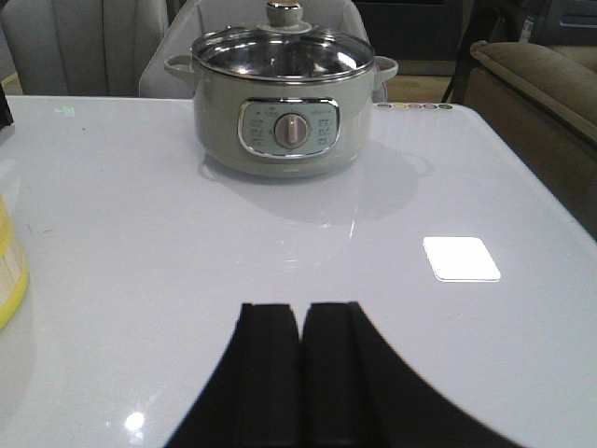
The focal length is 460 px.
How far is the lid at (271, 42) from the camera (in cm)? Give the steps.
Actual size ≈ 22.8 cm
Opposite edges: (195, 42), (365, 42)
Size in pixels = 365 − 195 = 170 px
Distance from the camera = focal length × actual size ÷ size in pixels = 460 × 22.8 ÷ 170 = 61.7 cm
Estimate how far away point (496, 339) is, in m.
0.397
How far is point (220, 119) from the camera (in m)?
0.560
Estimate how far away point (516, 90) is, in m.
1.368
